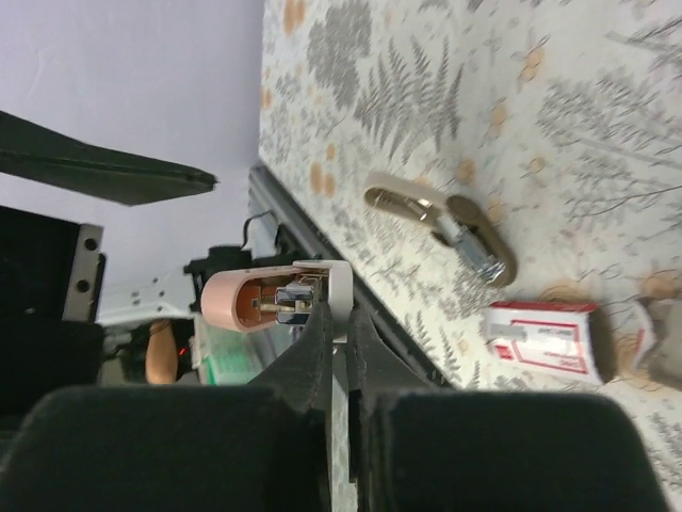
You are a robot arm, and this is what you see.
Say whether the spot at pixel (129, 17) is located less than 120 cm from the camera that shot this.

Yes.

